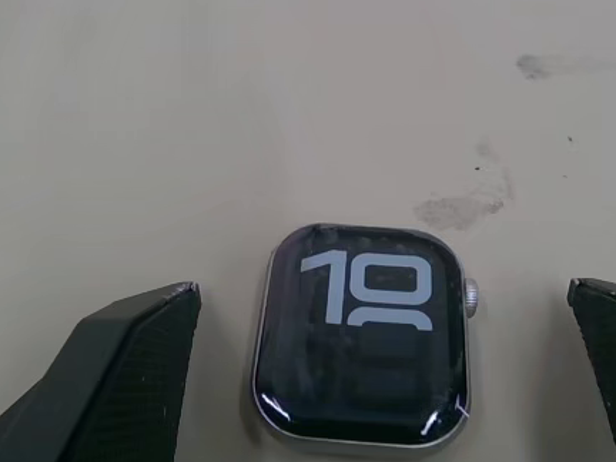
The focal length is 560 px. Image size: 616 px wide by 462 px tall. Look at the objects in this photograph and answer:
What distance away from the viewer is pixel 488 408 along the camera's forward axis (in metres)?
0.097

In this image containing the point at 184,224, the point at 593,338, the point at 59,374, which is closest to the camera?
the point at 59,374

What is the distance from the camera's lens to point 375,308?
9.9 centimetres

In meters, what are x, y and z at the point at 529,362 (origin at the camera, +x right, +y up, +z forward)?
(0.041, -0.024, 0.102)

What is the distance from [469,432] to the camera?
0.313ft

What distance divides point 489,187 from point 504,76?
37mm

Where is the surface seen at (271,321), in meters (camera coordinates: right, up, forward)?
(-0.006, -0.016, 0.099)

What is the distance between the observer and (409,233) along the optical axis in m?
0.109

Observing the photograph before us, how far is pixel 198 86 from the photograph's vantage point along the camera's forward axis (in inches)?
5.50

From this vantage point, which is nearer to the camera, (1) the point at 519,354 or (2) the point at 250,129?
(1) the point at 519,354

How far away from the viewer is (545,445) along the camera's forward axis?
0.309 feet

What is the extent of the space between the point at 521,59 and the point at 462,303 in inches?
3.11

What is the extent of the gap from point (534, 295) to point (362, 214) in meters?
0.037

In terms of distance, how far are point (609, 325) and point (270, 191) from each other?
69 millimetres

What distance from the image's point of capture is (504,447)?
9.4 centimetres

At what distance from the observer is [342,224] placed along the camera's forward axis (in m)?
0.112

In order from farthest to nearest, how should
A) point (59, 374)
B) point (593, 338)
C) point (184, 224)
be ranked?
point (184, 224)
point (593, 338)
point (59, 374)

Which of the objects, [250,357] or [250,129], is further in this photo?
[250,129]

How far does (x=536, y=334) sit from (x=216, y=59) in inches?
3.93

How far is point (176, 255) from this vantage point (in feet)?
0.368

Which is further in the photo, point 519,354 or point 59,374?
point 519,354

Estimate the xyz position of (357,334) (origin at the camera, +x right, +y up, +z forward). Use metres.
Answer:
(0.008, -0.018, 0.096)

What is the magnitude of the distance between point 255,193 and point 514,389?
0.064 metres
